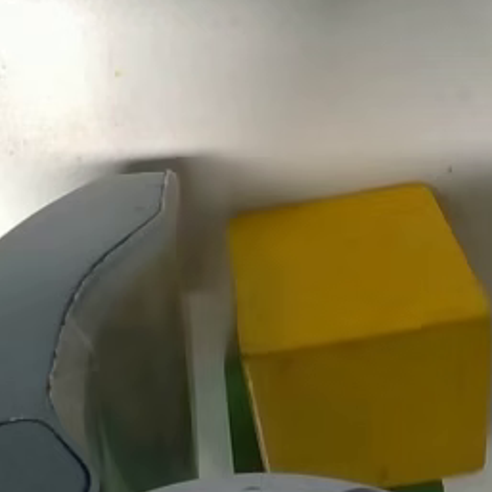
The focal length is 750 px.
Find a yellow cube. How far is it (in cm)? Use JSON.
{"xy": [360, 301], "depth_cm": 12.4}
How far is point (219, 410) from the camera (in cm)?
18.4
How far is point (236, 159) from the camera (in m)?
0.145
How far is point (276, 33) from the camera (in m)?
0.130
